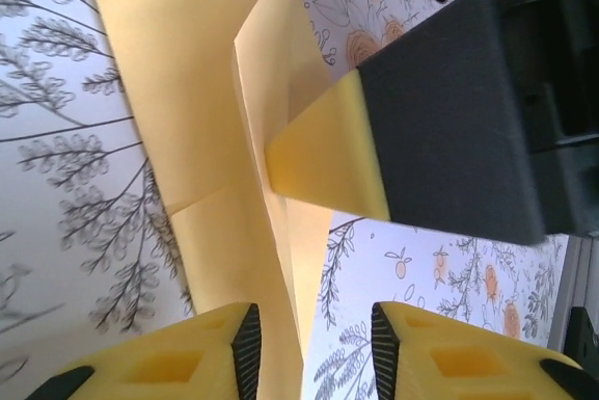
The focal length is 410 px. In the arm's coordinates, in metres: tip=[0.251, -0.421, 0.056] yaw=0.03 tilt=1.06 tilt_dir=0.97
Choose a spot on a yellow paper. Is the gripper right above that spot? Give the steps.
Yellow paper: pixel (216, 51)
Spot straight below the gripper: (220, 318)
Gap right in the image ≈ -0.013 m
Gap up in the image ≈ 0.083 m
Image right, in the arm's axes = (cos(yaw), sin(yaw)) = (cos(0.03), sin(0.03)) = (1.000, 0.030)
Image up, in the arm's axes = (-sin(yaw), cos(yaw)) = (-0.030, 1.000)
Move = gap right × image right + gap up × image up = -0.013 × (1.000, 0.030) + 0.083 × (-0.030, 1.000) = (-0.015, 0.083) m
Goal = tip + move = (0.251, -0.421) + (-0.015, 0.083) = (0.236, -0.338) m
Distance to move = √((-0.015)² + 0.083²) = 0.084 m
Lined up (within 0.02 m)? 0.084 ≥ 0.02, so no
